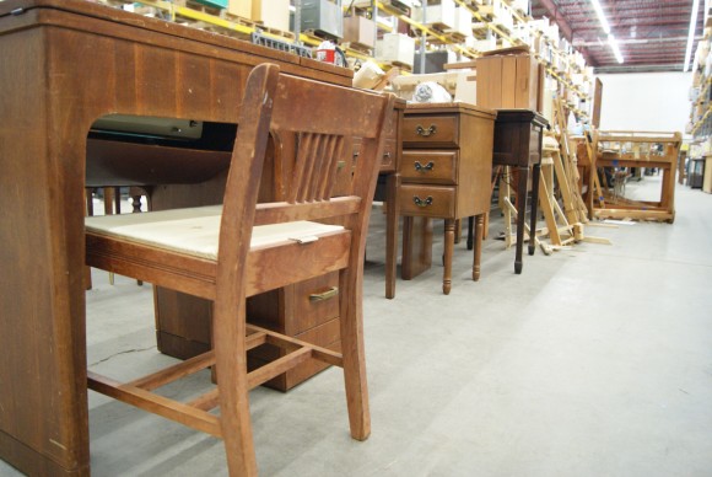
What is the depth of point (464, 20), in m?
6.64
